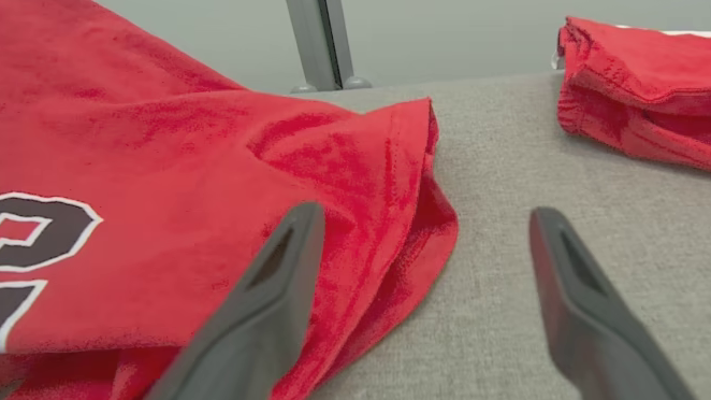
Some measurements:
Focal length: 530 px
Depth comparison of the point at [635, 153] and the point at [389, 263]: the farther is the point at [635, 153].
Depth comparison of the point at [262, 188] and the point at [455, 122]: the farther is the point at [455, 122].
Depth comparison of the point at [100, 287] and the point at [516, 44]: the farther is the point at [516, 44].
